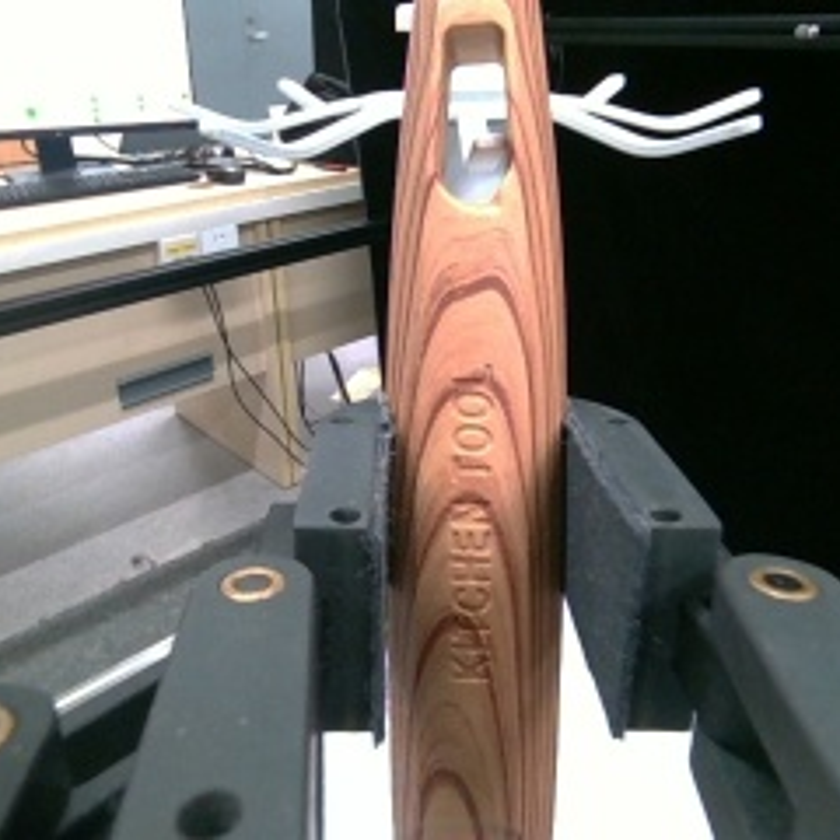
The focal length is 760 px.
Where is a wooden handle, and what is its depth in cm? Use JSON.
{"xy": [474, 376], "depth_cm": 9.7}
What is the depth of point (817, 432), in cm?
109.7
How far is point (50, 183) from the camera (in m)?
1.53
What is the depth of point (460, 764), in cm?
10.2
